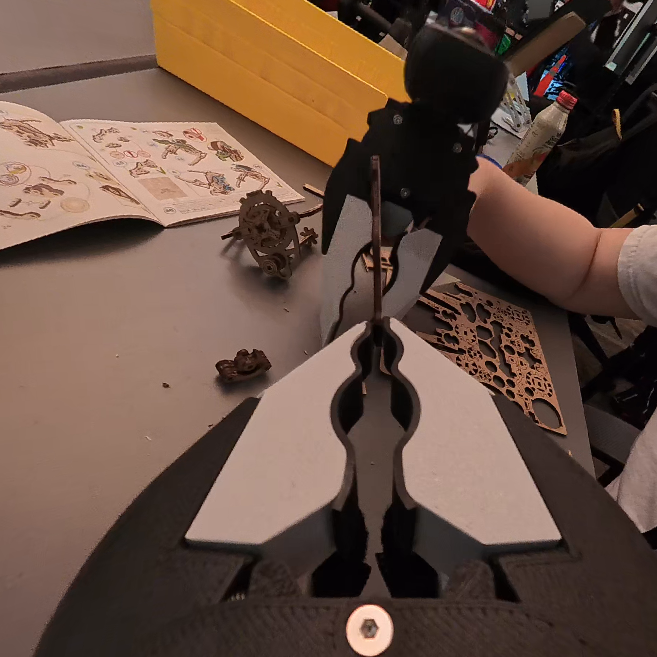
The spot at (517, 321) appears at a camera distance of 403 mm.
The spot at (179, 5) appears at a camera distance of 466 mm.
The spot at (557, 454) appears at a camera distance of 72 mm.
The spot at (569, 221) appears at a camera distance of 394 mm.
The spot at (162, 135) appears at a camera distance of 421 mm.
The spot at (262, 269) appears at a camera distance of 318 mm.
